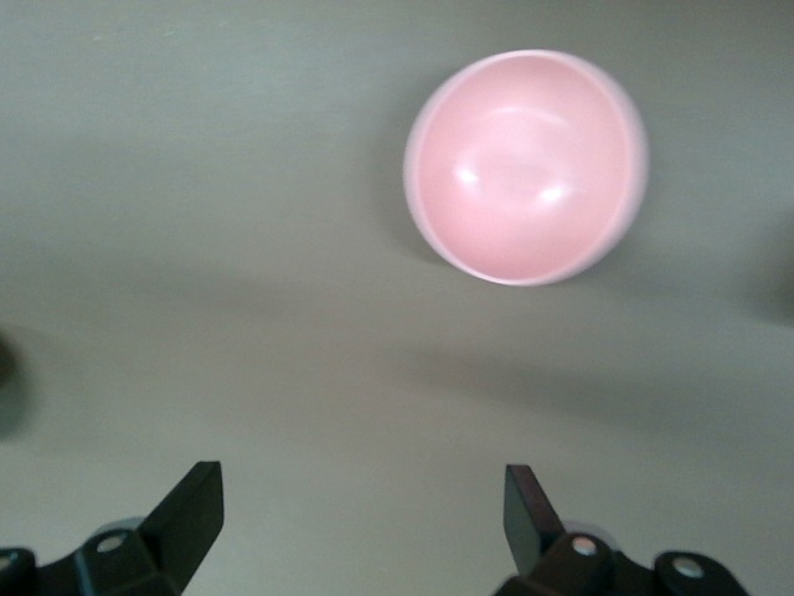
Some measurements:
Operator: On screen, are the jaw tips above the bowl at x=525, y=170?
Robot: no
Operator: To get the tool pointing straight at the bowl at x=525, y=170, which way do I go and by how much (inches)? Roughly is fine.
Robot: right 4 inches and up 5 inches
